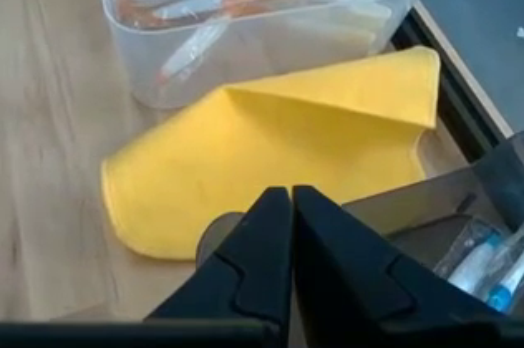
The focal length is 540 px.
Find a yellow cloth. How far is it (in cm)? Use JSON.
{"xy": [276, 138], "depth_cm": 32.7}
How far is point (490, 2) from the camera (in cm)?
178.8
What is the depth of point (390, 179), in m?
0.333
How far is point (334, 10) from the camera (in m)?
0.351
